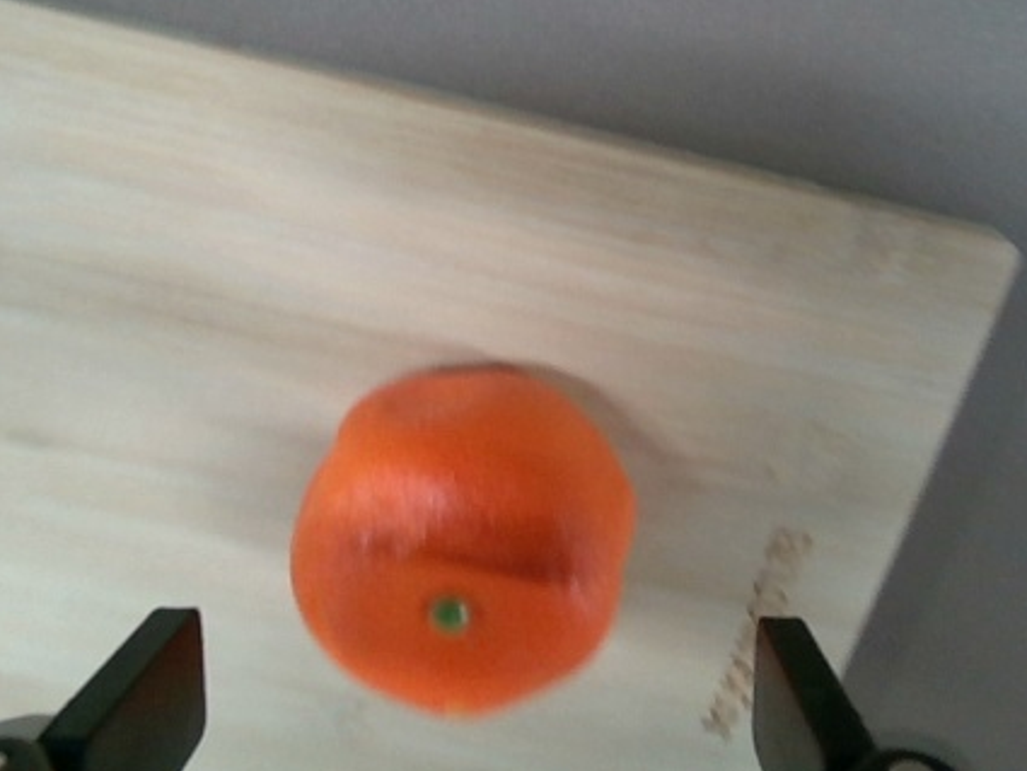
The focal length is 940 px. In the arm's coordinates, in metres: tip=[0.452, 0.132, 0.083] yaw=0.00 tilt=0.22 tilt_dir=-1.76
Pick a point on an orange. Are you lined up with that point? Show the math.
Orange: at (462, 537)
Going straight down, the gripper lands at: (491, 595)
Error right in the image ~ -0.005 m
Error up in the image ~ 0.012 m
Image right, in the arm's axes = (cos(yaw), sin(yaw)) = (cos(0.00), sin(0.00)) = (1.000, 0.000)
Image up, in the arm's axes = (-sin(yaw), cos(yaw)) = (0.000, 1.000)
Move = error right * image right + error up * image up = -0.005 * (1.000, 0.000) + 0.012 * (0.000, 1.000) = (-0.005, 0.012) m
Goal = tip + move = (0.452, 0.132) + (-0.005, 0.012) = (0.447, 0.144) m
Length of the move = sqrt((-0.005)**2 + 0.012**2) = 0.013 m
Lined up (within 0.02 m)? 0.013 < 0.02, so yes
